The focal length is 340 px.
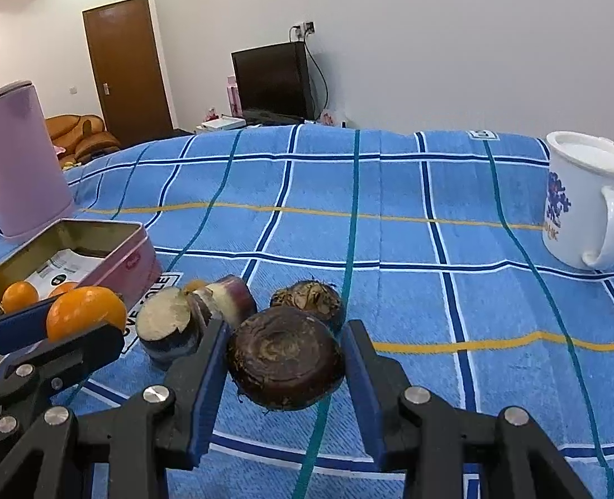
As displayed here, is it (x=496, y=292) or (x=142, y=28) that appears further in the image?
(x=142, y=28)

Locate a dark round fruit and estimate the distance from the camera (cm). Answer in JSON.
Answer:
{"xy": [286, 356], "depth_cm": 10.7}

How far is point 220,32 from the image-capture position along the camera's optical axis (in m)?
2.32

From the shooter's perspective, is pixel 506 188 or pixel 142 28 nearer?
pixel 506 188

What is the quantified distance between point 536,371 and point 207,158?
0.41 meters

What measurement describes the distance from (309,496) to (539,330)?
0.530ft

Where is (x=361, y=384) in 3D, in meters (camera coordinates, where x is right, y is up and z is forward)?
(0.016, -0.038, 0.090)

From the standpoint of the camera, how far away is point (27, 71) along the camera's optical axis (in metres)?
2.64

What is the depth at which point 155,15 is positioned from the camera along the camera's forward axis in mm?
3320

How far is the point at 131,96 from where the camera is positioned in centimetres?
362.7

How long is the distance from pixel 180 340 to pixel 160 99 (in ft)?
15.04

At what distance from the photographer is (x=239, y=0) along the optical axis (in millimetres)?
1955

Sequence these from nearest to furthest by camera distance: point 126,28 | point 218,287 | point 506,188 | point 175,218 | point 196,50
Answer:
1. point 218,287
2. point 506,188
3. point 175,218
4. point 196,50
5. point 126,28

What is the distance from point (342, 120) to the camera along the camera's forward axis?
174.4 centimetres

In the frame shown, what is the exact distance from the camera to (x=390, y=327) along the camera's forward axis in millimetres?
211

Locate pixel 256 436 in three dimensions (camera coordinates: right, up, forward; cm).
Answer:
(-2.4, -9.6, 15.6)

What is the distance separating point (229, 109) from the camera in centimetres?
274.9

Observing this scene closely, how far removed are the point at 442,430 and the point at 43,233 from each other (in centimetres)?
38.7
